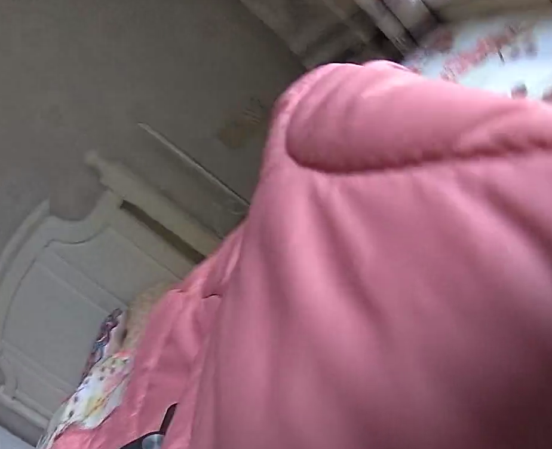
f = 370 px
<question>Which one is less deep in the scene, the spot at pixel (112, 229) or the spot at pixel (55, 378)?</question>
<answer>I'd say the spot at pixel (112, 229).</answer>
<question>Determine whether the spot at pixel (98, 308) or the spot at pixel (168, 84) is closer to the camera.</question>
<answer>The spot at pixel (168, 84), by the look of it.</answer>
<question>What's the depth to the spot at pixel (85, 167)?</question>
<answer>Close to 113.2 cm.</answer>
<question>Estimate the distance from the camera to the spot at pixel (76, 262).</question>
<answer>Around 121.9 cm.</answer>
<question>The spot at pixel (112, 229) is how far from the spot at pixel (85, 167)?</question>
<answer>24.2 cm</answer>
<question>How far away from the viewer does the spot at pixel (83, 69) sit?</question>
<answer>Estimated at 101.4 cm.</answer>
